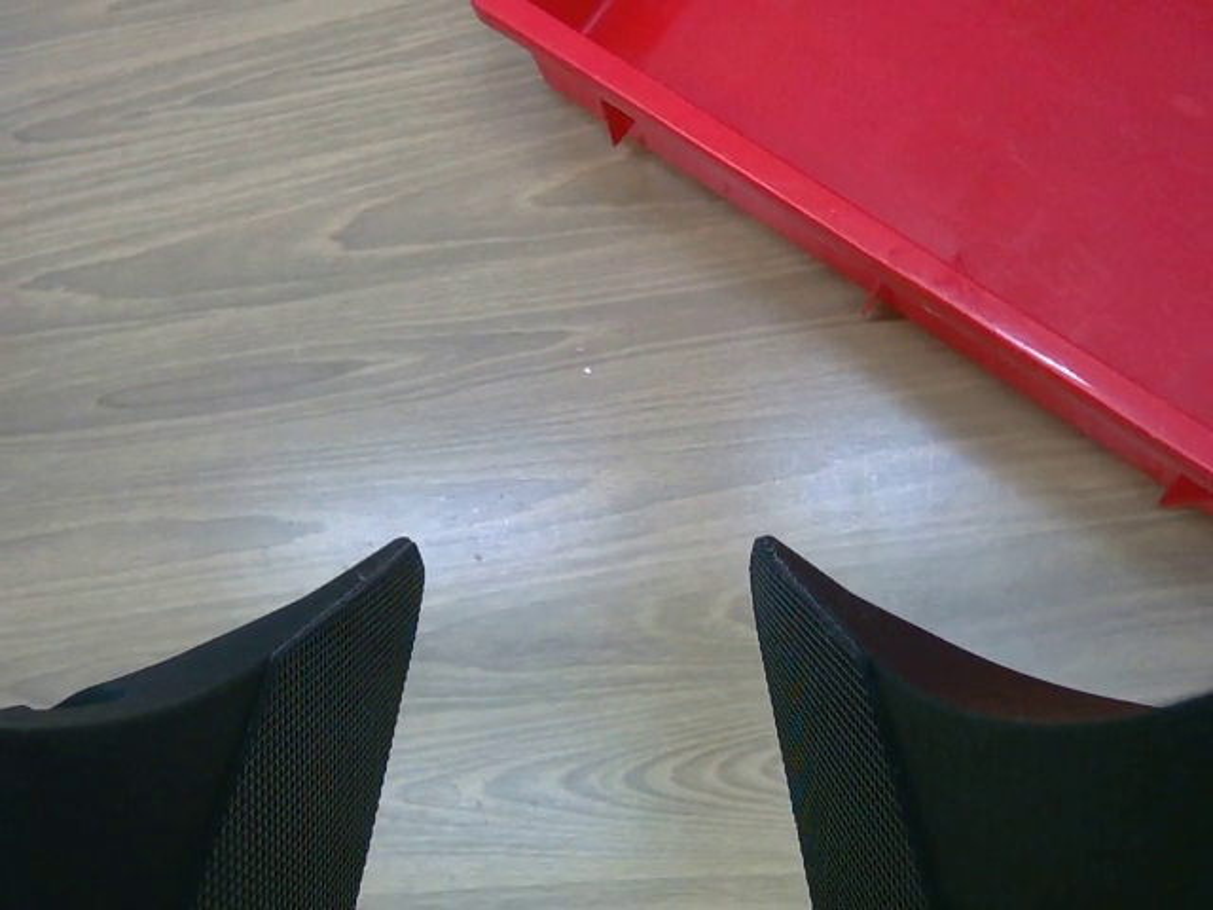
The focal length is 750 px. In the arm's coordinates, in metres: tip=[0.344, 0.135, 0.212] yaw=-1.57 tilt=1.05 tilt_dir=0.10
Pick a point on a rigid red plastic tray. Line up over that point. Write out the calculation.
Rigid red plastic tray: at (948, 133)
Spot straight below the gripper: (671, 574)
Error right in the picture ≈ 0.136 m
Error up in the picture ≈ 0.202 m
Picture right, in the arm's axes = (cos(yaw), sin(yaw)) = (cos(-1.57), sin(-1.57)) = (0.001, -1.000)
Picture up, in the arm's axes = (-sin(yaw), cos(yaw)) = (1.000, 0.001)
Move = error right * picture right + error up * picture up = 0.136 * (0.001, -1.000) + 0.202 * (1.000, 0.001) = (0.202, -0.136) m
New position = tip + move = (0.344, 0.135) + (0.202, -0.136) = (0.546, -0.001) m
Length of the move = sqrt(0.202^2 + (-0.136)^2) = 0.244 m
Lined up before the move (within 0.02 m)? 0.244 >= 0.02, so no
